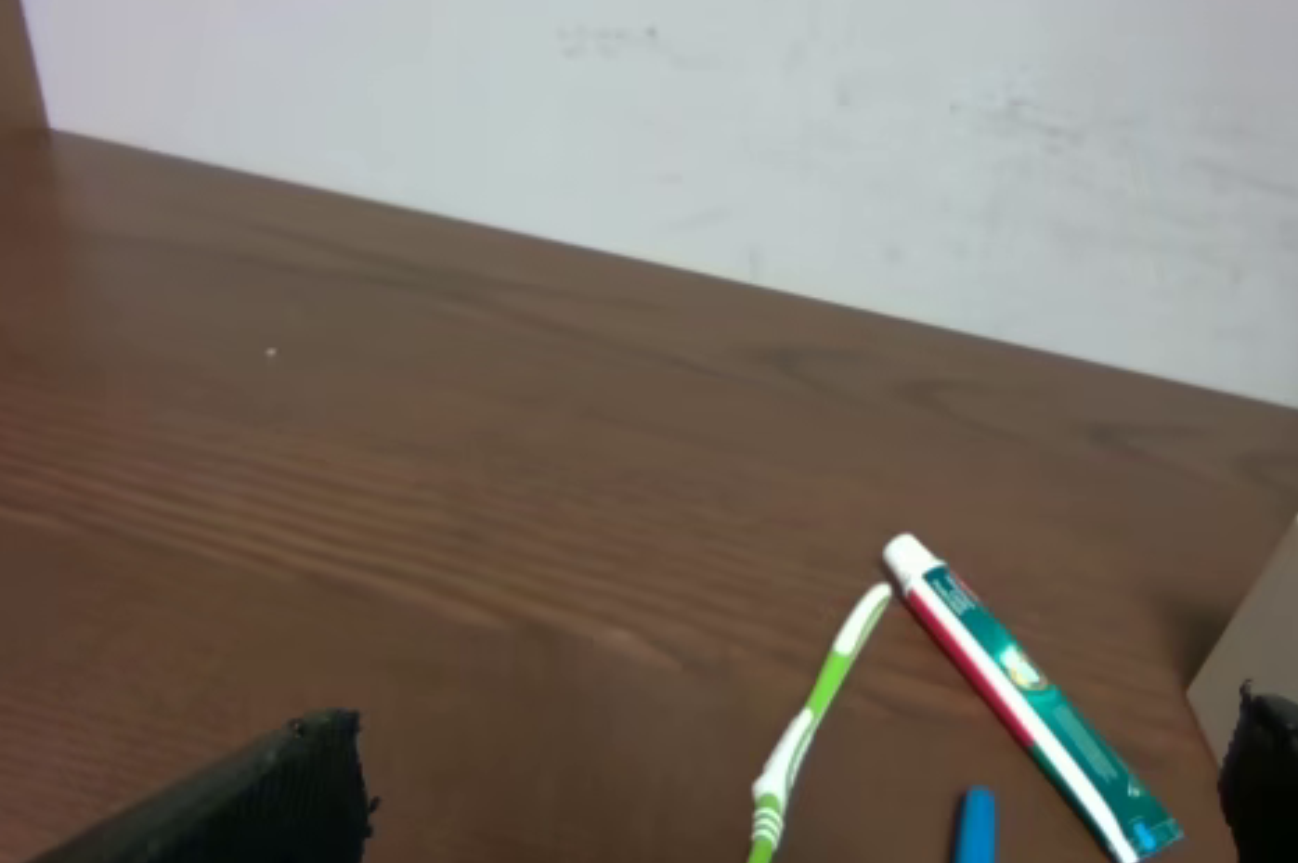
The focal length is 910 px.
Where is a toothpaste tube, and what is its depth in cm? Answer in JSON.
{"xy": [1135, 828], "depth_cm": 28.9}
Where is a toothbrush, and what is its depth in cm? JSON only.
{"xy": [775, 786], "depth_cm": 27.7}
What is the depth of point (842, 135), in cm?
56.9
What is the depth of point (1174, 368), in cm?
61.9
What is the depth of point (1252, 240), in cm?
57.0
